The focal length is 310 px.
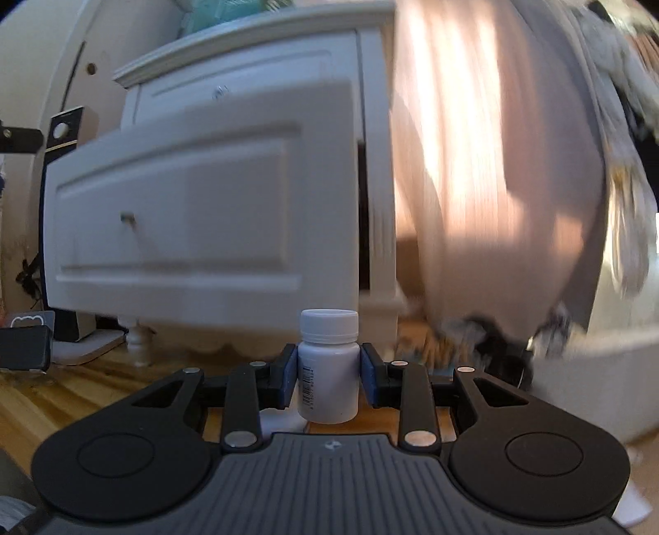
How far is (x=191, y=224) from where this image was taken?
0.717 ft

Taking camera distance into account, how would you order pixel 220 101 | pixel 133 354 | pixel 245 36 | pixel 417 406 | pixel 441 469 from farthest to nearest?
1. pixel 133 354
2. pixel 245 36
3. pixel 220 101
4. pixel 417 406
5. pixel 441 469

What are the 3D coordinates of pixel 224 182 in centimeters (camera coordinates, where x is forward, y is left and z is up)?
(21.0, 7.9, 7.3)

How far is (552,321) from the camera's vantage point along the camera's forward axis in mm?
759

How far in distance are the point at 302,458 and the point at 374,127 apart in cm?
38.4

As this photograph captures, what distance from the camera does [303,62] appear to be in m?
0.355

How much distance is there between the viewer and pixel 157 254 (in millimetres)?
227

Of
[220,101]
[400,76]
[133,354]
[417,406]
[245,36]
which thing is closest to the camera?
[417,406]

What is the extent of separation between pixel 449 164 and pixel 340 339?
81.6 cm

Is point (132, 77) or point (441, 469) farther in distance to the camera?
point (132, 77)

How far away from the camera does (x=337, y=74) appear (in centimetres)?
35.1

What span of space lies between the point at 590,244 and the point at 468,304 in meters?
0.444

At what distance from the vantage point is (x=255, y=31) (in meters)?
0.338

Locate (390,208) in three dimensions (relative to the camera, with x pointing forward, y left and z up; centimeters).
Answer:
(36.0, -7.2, 8.9)

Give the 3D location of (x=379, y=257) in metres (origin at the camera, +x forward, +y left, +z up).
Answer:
(0.368, -0.059, 0.029)

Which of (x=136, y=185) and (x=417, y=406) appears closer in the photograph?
(x=417, y=406)

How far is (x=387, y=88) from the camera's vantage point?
1.133ft

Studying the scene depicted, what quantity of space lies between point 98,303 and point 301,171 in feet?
0.805

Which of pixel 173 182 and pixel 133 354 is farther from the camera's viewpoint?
pixel 133 354

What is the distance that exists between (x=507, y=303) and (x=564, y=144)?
0.510 m

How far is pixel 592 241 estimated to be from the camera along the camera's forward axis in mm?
660

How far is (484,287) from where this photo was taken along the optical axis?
0.807 meters

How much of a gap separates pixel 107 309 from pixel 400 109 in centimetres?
80.6
